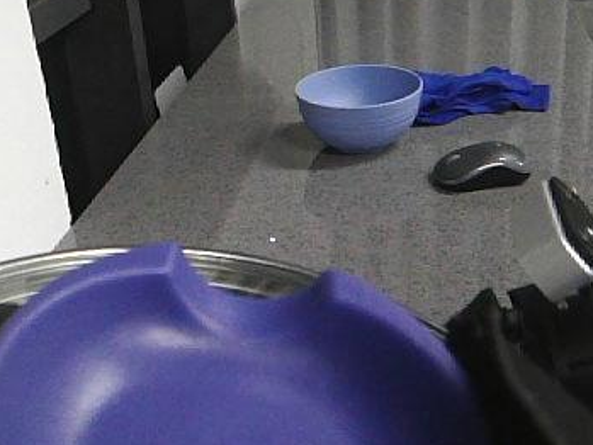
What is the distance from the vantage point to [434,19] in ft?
4.723

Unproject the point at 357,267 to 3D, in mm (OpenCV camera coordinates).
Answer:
(53, 39, 743)

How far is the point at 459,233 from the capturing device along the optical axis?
0.781 m

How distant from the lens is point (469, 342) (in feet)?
0.326

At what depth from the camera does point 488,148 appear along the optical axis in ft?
2.806

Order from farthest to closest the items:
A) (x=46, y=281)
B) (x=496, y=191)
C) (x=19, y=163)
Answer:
(x=496, y=191)
(x=19, y=163)
(x=46, y=281)

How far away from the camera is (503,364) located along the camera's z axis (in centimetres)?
9.3

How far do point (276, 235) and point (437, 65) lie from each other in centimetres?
52.7

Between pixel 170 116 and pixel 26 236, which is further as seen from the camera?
pixel 170 116

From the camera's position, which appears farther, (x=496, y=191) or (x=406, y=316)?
(x=496, y=191)

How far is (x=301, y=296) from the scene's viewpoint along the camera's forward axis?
0.336 feet

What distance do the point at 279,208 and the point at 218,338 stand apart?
2.460 feet

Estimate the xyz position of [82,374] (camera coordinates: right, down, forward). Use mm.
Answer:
(-23, 16, 91)

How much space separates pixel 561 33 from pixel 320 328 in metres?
1.311

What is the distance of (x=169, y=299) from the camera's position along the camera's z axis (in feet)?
0.323

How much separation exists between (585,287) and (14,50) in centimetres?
54.5

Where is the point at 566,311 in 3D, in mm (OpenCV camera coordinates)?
(127, 41, 412)

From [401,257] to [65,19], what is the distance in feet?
3.416

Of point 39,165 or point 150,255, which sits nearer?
point 150,255

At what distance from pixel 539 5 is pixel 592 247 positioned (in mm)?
1197

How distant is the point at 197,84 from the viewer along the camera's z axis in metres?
1.228

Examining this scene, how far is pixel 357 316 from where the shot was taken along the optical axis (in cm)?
9.9

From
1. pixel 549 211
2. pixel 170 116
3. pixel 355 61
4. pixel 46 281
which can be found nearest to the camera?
pixel 46 281
